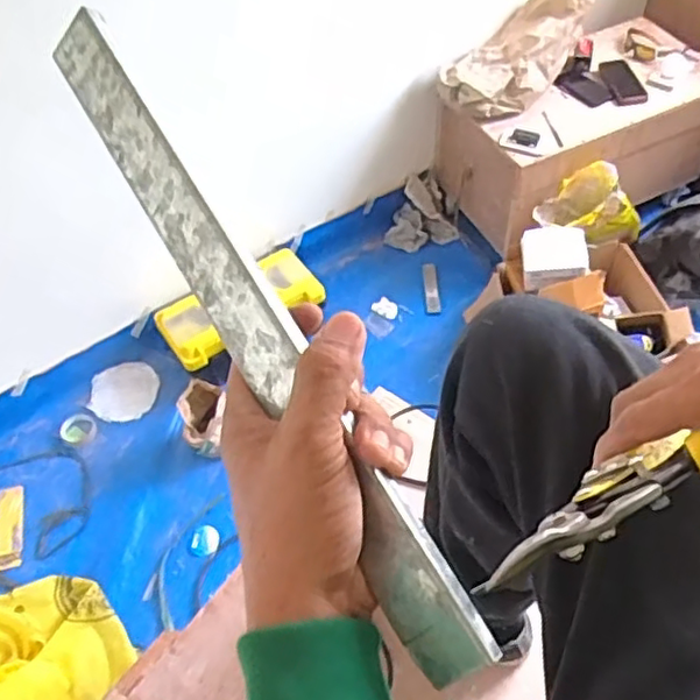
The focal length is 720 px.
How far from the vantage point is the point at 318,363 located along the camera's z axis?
1.042 feet

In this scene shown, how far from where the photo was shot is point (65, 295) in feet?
5.609

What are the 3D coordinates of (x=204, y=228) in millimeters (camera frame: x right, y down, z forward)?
(-74, -61, 366)

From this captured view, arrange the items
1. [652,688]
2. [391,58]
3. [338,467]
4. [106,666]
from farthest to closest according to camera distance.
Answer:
[391,58] > [106,666] > [652,688] > [338,467]

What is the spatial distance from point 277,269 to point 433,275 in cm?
51.3

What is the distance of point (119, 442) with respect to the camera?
176.1cm

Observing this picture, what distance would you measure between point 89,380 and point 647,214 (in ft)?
5.385

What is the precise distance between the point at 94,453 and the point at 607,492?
157.6cm

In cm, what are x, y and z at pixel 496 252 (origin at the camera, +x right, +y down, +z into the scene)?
(40.7, -27.1, 198.9)

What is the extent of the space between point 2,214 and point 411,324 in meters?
1.022

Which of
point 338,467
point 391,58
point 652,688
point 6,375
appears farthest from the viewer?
point 391,58

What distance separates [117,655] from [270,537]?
53.34 inches

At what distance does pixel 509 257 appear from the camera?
6.165ft

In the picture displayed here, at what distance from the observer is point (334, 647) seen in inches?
11.98

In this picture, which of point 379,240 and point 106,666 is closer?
point 106,666

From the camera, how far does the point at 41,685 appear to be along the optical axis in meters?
1.377

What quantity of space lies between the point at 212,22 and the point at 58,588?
4.628ft

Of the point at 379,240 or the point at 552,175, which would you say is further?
the point at 379,240

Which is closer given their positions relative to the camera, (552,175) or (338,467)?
(338,467)

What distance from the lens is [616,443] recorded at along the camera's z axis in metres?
0.412

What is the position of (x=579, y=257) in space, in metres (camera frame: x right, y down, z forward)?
(0.521, -0.209, 1.623)

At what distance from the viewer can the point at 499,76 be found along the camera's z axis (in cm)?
174.7

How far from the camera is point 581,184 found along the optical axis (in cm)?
180.6
